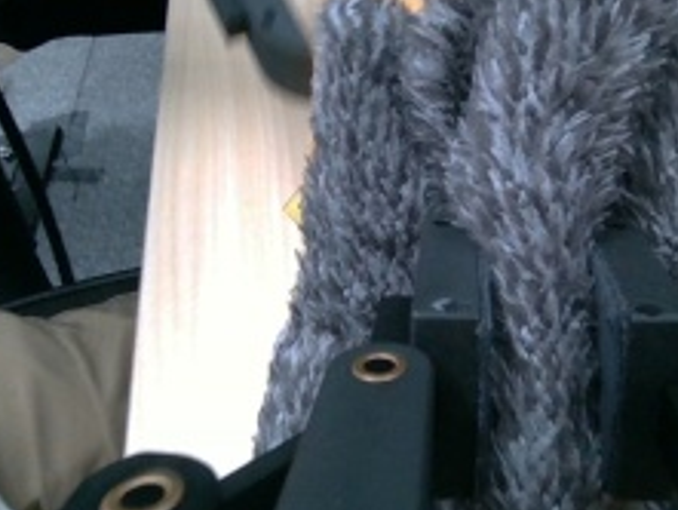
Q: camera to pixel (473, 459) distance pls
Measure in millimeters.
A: 77 mm
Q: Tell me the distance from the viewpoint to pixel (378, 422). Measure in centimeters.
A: 6.3 cm
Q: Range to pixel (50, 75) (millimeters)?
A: 1652 mm
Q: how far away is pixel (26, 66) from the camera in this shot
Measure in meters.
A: 1.695 m
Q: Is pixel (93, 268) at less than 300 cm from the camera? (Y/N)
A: Y
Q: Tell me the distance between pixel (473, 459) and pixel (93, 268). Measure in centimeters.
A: 122.7 cm
